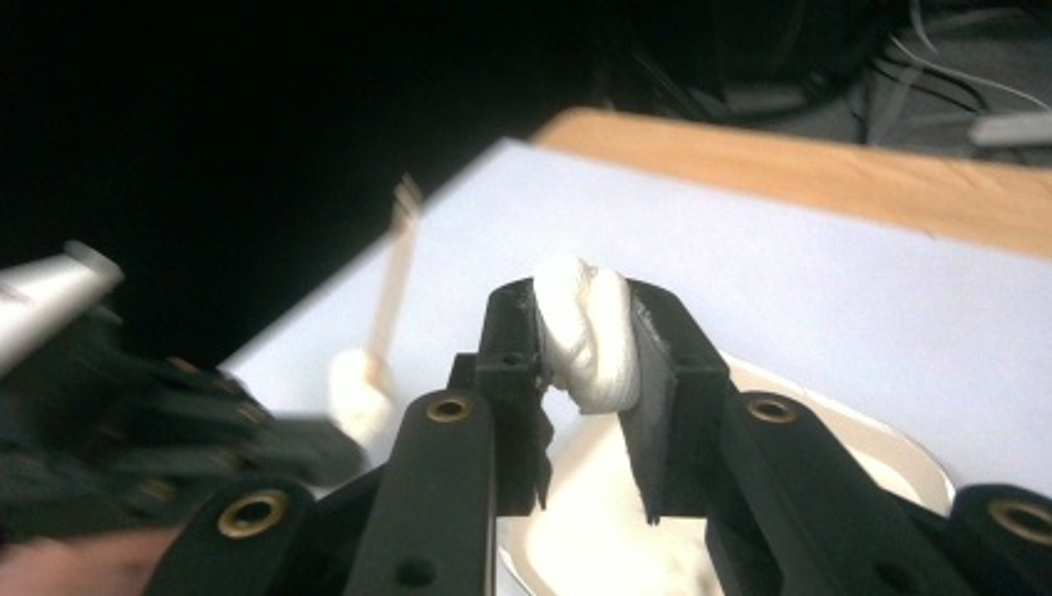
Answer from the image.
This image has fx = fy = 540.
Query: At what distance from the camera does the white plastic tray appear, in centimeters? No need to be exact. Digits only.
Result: 26
